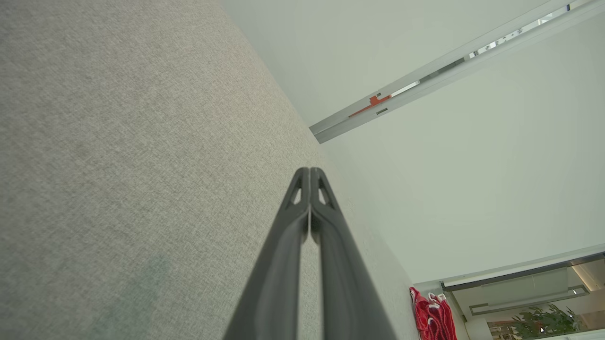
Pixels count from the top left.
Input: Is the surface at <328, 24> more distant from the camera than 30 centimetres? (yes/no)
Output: yes
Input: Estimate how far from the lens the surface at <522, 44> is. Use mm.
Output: about 557 millimetres
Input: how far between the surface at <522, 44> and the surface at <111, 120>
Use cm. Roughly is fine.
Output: about 85 centimetres
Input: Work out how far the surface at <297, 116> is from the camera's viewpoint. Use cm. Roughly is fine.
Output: about 42 centimetres
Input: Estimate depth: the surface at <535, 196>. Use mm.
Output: about 797 millimetres
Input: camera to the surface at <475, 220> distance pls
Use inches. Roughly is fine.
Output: about 36 inches
